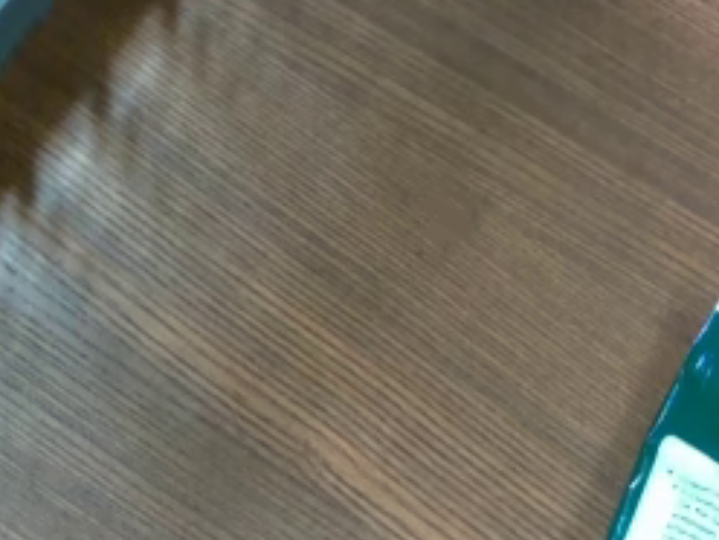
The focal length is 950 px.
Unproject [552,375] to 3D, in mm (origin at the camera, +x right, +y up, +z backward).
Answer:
(57, -32, -284)

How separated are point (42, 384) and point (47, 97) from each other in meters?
0.089

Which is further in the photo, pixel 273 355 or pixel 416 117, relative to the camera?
pixel 416 117

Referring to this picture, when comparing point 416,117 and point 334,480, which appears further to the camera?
point 416,117

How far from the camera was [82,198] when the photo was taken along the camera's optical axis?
10.99 inches

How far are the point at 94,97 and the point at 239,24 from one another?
0.051m

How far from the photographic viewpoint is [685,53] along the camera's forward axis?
12.69 inches

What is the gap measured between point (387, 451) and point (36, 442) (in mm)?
100

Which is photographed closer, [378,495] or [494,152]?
[378,495]

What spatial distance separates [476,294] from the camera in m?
0.288

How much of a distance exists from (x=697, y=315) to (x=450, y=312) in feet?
0.252

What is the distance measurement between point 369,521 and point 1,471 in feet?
0.343

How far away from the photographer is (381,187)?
0.294m

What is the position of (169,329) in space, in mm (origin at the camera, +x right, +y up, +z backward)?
(-56, -17, -271)

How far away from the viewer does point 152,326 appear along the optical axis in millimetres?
271

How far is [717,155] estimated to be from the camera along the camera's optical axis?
0.313 meters

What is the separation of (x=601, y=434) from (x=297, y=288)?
0.327 feet

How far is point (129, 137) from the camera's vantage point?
0.287 meters

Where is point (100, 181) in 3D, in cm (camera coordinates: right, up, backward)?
(-7.8, 2.6, -28.1)

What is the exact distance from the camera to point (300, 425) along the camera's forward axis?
26.9 centimetres

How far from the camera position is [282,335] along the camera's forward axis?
276mm
